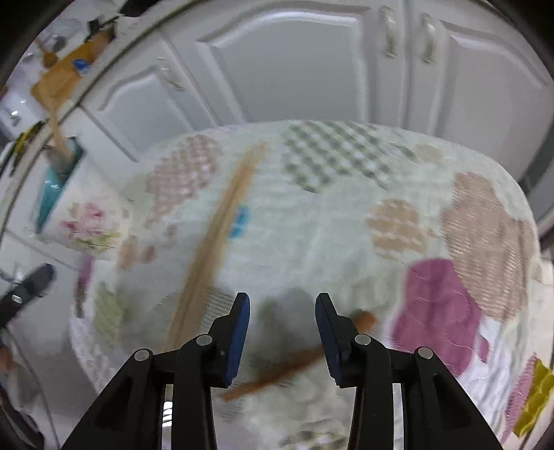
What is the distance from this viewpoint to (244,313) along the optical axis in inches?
4.21

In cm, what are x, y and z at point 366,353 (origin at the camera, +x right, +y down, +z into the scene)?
(3.3, 4.1, 6.9)

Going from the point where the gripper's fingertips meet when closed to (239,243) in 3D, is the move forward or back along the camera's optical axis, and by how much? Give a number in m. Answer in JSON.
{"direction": "forward", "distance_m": 0.039}

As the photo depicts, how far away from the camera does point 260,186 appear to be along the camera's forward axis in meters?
0.186

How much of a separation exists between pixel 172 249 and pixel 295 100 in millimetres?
388

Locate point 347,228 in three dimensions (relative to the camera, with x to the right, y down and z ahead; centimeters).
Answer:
(4.9, -1.2, 14.9)

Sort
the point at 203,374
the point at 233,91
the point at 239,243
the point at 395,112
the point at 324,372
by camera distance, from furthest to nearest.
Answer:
the point at 233,91 > the point at 395,112 > the point at 239,243 > the point at 324,372 > the point at 203,374

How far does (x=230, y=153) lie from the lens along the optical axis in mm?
219

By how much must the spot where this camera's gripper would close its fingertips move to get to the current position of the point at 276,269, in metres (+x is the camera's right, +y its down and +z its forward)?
(-0.003, -0.019, 0.022)

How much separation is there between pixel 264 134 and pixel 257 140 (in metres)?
0.011

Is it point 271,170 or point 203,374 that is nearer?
point 203,374

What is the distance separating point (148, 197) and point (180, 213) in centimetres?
8.4

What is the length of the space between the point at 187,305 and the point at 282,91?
1.399 feet

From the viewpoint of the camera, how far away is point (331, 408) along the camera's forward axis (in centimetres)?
10.2

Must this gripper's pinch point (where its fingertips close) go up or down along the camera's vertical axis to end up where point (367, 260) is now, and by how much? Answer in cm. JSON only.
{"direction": "up", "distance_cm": 2.6}

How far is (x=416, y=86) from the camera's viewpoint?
0.839 ft

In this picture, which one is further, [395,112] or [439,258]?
[395,112]

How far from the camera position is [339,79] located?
30.4 cm

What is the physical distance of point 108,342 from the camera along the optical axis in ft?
0.545

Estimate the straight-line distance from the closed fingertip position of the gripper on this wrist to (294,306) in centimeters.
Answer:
1.3

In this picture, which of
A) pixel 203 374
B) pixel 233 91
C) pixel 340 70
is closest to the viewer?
pixel 203 374

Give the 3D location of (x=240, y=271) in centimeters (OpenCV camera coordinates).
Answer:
(-2.9, 2.0, 15.8)

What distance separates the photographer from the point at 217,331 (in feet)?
0.282

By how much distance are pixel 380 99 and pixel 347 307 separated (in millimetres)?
414

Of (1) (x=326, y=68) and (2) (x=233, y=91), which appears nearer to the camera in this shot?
(1) (x=326, y=68)

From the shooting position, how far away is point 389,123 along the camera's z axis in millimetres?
365

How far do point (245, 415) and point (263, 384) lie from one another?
3.0 centimetres
